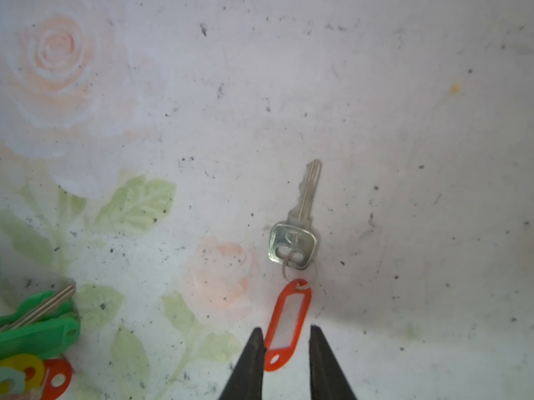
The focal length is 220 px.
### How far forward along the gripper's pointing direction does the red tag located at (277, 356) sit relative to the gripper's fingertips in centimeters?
1.5 centimeters

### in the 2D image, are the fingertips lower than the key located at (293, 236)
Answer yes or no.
yes

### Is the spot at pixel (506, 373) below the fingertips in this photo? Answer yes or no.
yes

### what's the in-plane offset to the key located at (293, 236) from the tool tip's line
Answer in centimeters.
right by 0.5 centimeters, then up by 2.3 centimeters

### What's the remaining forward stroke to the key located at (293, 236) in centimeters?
3.9 centimeters

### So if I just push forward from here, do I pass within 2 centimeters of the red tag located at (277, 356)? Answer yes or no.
no

